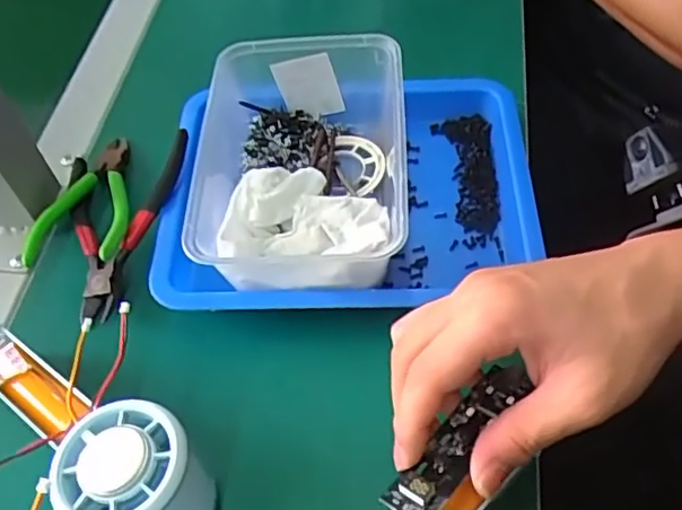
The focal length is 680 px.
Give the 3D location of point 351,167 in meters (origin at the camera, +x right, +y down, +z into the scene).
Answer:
(0.007, -0.057, 0.440)

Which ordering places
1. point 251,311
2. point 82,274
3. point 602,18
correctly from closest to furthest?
point 251,311, point 82,274, point 602,18

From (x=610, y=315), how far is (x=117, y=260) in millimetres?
271

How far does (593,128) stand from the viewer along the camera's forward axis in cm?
64.7

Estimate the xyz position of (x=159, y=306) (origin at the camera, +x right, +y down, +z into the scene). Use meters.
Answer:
(-0.098, 0.028, 0.366)

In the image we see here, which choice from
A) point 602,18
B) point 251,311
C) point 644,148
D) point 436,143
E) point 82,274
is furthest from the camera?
point 602,18

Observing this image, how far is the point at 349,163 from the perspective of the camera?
441mm

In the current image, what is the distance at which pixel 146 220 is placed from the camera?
39.5 centimetres

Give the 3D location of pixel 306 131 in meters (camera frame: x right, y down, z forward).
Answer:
(-0.023, -0.083, 0.452)

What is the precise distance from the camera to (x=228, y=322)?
36.7 cm

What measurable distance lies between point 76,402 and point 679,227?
300 millimetres

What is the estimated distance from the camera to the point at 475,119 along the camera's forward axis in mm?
453

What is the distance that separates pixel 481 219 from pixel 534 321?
0.155 metres

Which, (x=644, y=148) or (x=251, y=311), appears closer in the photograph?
(x=644, y=148)

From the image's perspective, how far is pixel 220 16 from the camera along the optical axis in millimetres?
724

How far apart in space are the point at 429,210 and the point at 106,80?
908 mm

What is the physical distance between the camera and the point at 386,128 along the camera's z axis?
45.5 cm

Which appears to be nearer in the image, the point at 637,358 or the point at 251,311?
the point at 637,358

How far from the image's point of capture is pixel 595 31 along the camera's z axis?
580mm

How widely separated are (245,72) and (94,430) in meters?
0.244

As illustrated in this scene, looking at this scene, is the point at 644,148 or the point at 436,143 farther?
the point at 436,143

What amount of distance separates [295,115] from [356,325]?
6.42 inches

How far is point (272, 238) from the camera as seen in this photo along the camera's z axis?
38.8cm
